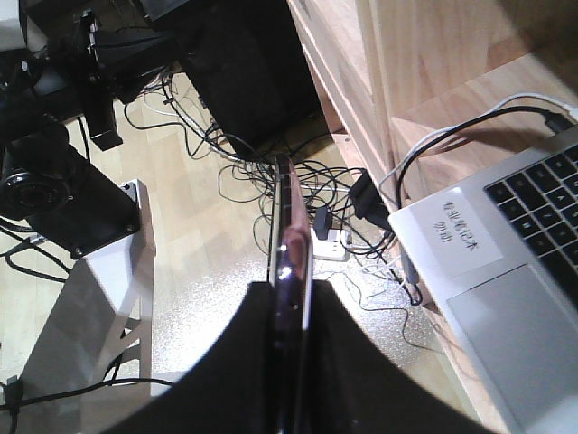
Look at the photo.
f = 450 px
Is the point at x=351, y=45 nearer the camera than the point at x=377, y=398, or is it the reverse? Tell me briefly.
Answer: The point at x=377, y=398, by the look of it.
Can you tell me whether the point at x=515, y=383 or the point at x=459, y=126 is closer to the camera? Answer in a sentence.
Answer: That's the point at x=515, y=383.
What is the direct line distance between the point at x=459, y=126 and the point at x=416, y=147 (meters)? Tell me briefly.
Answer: Roughly 0.046 meters in a straight line.
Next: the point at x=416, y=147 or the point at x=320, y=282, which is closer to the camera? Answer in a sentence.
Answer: The point at x=320, y=282 is closer to the camera.
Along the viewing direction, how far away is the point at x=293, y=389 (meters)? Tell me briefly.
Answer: 0.085 meters from the camera.
